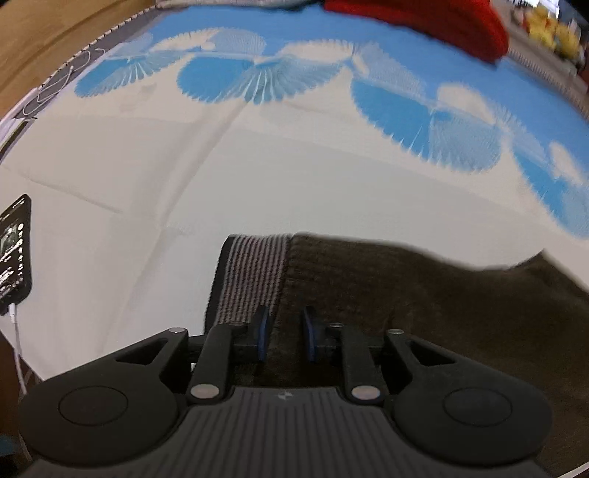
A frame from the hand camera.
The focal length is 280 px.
pixel (344, 280) depth from viewpoint - 179 mm
the bed at (257, 176) distance from pixel (147, 347) - 226 mm
the bed at (257, 176) depth estimate - 279 mm
